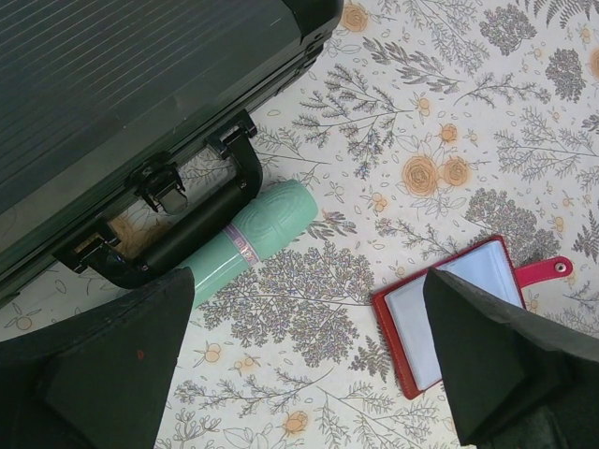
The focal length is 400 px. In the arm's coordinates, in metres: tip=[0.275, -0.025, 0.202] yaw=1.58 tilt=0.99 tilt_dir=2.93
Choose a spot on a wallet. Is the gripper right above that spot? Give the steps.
Wallet: at (482, 266)
Spot straight below the gripper: (247, 270)
Offset right in the picture ≈ 0.232 m
Offset up in the picture ≈ 0.003 m
Picture right, in the arm's axes = (cos(yaw), sin(yaw)) = (cos(1.58), sin(1.58)) = (-0.009, 1.000)
Picture up, in the arm's axes = (-sin(yaw), cos(yaw)) = (-1.000, -0.009)
Move = offset right × picture right + offset up × picture up = 0.232 × (-0.009, 1.000) + 0.003 × (-1.000, -0.009) = (-0.005, 0.232) m
Target = tip + move = (0.275, -0.025) + (-0.005, 0.232) = (0.270, 0.207) m
Distance to move = √((-0.005)² + 0.232²) = 0.232 m
Lined up (within 0.02 m)? 0.232 ≥ 0.02, so no
